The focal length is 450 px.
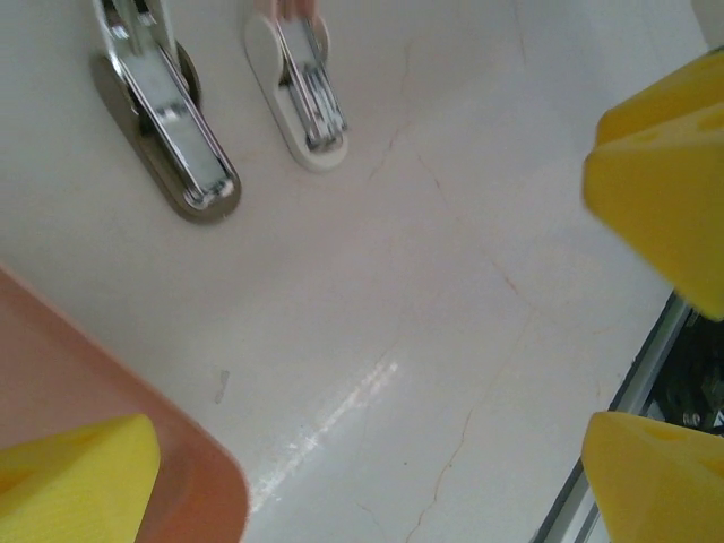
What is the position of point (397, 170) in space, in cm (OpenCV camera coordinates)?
(1.8, -5.2, 22.9)

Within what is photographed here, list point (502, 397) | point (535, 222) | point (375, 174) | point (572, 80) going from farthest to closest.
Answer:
point (572, 80) > point (535, 222) > point (502, 397) > point (375, 174)

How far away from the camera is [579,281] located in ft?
0.988

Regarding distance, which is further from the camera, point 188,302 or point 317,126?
point 317,126

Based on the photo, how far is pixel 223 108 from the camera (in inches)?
7.25

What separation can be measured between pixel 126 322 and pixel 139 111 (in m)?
0.073

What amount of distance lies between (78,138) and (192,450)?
0.388 ft

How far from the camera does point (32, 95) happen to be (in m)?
0.149

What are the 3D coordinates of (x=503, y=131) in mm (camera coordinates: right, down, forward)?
(88, -87, 277)

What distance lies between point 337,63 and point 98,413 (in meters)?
0.181

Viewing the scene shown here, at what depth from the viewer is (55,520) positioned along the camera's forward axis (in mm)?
66

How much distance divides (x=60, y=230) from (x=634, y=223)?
0.555ft

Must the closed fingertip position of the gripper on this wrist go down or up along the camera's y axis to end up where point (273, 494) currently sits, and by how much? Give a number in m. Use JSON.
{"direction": "down", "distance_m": 0.054}

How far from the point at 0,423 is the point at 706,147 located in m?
0.193

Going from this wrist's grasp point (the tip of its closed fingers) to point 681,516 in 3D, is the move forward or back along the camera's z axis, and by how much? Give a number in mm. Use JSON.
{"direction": "back", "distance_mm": 28}

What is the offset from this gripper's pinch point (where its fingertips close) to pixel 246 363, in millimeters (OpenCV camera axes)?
(-48, 2, 83)

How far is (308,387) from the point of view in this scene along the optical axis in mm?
189

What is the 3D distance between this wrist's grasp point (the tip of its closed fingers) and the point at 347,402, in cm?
10.7

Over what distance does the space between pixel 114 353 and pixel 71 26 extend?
0.387 ft

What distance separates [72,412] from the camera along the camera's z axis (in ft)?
0.474

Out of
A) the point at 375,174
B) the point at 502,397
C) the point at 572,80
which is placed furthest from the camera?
the point at 572,80

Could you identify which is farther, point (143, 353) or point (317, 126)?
point (317, 126)

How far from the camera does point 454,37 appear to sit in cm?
26.4

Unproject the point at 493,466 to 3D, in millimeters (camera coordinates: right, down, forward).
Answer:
(71, 106, 240)

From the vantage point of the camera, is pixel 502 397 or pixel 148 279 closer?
pixel 148 279

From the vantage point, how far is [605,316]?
0.313 m

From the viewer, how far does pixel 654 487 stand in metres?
0.072
